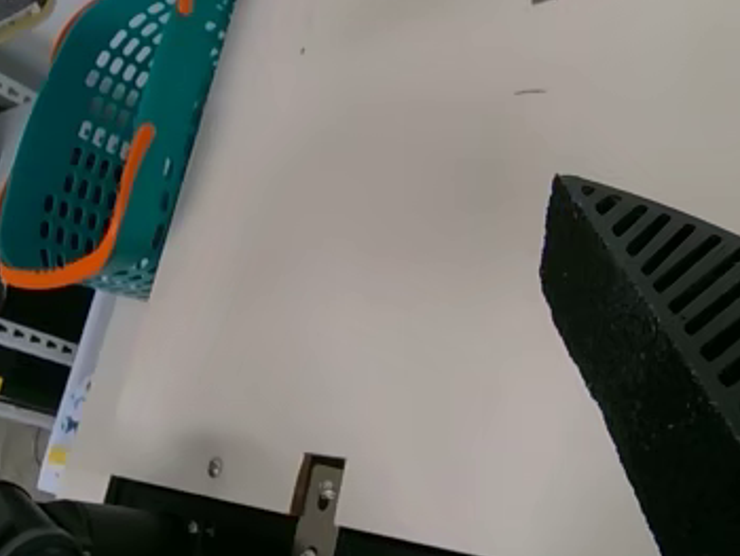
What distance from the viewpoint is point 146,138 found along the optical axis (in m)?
0.736

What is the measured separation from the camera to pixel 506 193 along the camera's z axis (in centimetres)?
51.8

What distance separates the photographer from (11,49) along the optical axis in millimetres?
1406

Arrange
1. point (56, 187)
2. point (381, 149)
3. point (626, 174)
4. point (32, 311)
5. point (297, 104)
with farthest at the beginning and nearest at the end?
point (32, 311)
point (56, 187)
point (297, 104)
point (381, 149)
point (626, 174)

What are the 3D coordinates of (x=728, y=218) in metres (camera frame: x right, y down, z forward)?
(0.179, -0.030, 0.423)

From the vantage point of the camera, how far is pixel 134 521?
0.588 metres

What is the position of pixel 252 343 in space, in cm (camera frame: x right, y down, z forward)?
(-8.9, 4.9, 62.8)

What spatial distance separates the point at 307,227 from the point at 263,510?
0.679 feet

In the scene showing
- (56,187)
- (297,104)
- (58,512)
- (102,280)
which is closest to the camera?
(58,512)

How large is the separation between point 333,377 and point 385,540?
11.4 centimetres

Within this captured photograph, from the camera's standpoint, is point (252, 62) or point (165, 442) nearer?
point (165, 442)

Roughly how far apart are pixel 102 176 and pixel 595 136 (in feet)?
2.119

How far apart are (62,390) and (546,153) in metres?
1.259

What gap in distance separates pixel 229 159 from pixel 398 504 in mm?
368

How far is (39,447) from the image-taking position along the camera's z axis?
217.0 centimetres

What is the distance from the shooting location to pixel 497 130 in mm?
539

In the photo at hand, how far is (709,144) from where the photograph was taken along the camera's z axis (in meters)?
0.440

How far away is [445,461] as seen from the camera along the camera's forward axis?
1.588ft

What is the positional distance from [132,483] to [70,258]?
34.8cm

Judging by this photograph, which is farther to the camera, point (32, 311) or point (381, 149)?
point (32, 311)

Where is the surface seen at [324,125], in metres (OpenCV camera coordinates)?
(-0.037, -0.123, 0.661)

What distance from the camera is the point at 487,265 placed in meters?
0.510
